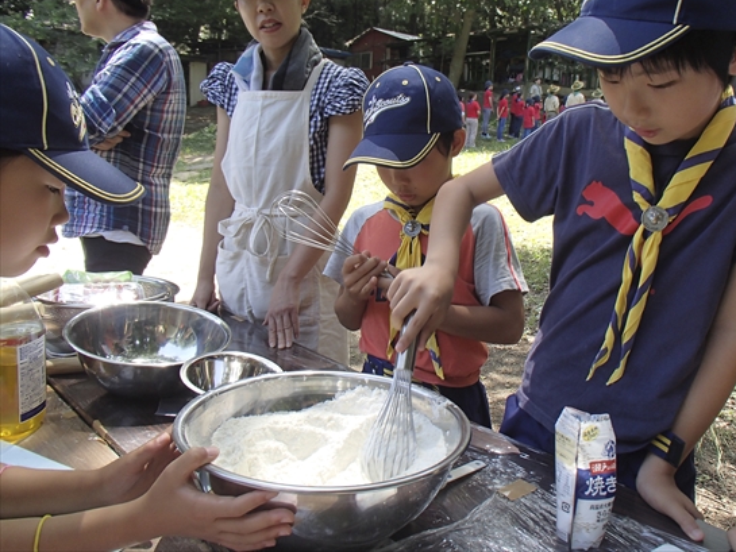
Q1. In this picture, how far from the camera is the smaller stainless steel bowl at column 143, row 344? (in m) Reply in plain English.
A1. The smaller stainless steel bowl at column 143, row 344 sits 1.58 metres from the camera.

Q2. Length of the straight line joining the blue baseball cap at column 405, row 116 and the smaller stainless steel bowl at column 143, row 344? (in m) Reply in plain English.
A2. The vector from the blue baseball cap at column 405, row 116 to the smaller stainless steel bowl at column 143, row 344 has a length of 0.59 metres.

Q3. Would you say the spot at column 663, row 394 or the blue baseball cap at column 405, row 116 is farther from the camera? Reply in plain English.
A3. Depth comparison of the spot at column 663, row 394 and the blue baseball cap at column 405, row 116: the farther is the blue baseball cap at column 405, row 116.

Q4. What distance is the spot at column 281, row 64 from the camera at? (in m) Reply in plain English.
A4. In this image, the depth of the spot at column 281, row 64 is roughly 1.88 metres.

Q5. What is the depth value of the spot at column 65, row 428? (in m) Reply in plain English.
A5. The picture puts the spot at column 65, row 428 at a depth of 1.37 metres.

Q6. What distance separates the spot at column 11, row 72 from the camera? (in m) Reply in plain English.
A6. The distance between the lens and the spot at column 11, row 72 is 1.16 metres.

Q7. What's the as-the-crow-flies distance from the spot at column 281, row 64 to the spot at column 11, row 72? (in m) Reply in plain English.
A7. The vector from the spot at column 281, row 64 to the spot at column 11, row 72 has a length of 0.78 metres.

